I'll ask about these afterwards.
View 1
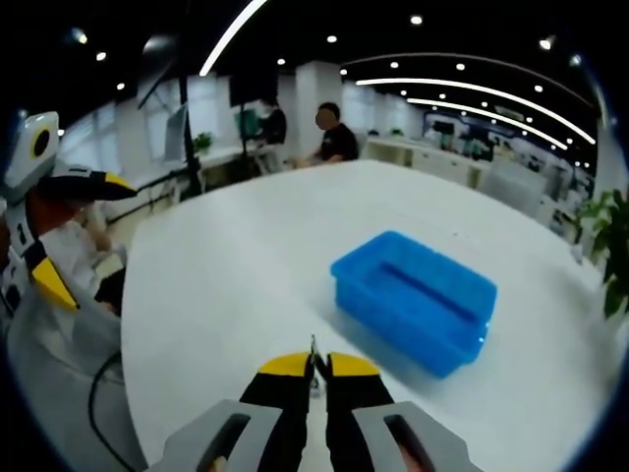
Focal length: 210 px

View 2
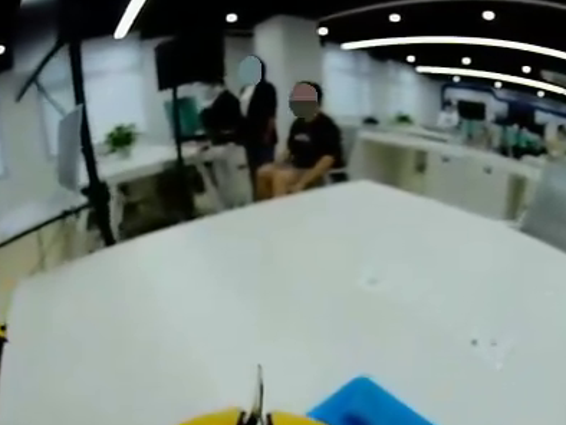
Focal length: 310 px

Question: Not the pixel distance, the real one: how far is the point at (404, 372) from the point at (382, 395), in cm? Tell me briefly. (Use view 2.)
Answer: Around 10 cm, point to point.

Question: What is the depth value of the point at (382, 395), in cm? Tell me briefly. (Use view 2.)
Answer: Estimated at 22 cm.

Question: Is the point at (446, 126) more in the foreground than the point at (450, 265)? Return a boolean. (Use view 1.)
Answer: False

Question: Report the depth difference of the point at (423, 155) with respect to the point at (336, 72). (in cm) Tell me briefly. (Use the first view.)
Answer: Looks like -59 cm.

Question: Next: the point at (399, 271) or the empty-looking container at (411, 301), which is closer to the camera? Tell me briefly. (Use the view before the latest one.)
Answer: The empty-looking container at (411, 301), by the look of it.

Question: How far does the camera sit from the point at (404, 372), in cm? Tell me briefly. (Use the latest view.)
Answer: About 30 cm from the camera.

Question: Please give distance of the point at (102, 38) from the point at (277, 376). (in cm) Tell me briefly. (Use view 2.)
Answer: That's roughly 444 cm.

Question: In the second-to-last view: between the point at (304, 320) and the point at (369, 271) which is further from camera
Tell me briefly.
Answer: The farther one is the point at (369, 271).

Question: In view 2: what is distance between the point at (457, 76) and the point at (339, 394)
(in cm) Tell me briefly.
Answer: roughly 626 cm

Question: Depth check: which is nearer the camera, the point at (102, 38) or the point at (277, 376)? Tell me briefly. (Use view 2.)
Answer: Looks like the point at (277, 376).

